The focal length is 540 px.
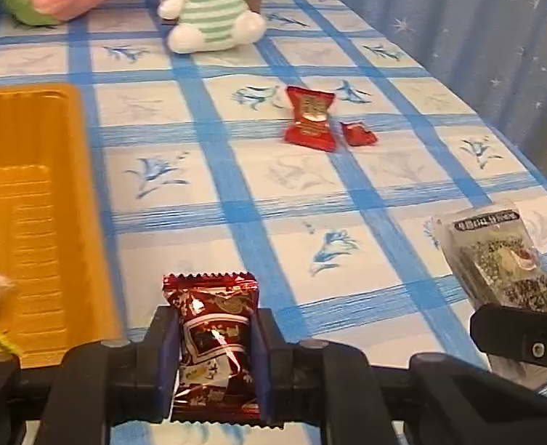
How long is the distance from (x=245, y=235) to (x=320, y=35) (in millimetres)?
423

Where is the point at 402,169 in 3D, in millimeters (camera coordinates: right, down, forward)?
(128, -51, 523)

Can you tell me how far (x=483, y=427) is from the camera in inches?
2.82

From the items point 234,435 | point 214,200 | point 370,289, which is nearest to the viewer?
point 234,435

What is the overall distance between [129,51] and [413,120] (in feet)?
1.120

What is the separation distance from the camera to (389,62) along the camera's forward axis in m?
0.700

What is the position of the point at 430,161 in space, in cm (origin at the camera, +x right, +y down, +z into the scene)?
(16.3, -6.1, 54.4)

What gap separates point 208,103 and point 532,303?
1.365 ft

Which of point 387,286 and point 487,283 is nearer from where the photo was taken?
point 487,283

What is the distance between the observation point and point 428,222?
1.548ft

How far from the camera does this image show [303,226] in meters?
0.440

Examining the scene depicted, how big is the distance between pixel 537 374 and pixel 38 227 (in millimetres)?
346

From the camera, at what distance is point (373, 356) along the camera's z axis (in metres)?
0.357

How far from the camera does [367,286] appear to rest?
40.5cm

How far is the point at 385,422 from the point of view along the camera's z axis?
0.248 ft

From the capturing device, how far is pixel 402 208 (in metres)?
0.481

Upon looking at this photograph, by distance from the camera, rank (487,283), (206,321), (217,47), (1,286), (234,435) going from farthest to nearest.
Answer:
(217,47)
(1,286)
(234,435)
(487,283)
(206,321)

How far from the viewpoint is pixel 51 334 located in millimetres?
321

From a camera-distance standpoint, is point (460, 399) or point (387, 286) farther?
point (387, 286)

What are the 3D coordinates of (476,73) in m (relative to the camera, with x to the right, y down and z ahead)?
(0.434, -0.306, 1.057)

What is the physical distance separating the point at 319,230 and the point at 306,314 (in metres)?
0.087

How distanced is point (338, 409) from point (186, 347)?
76mm

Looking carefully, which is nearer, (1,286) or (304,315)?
(1,286)
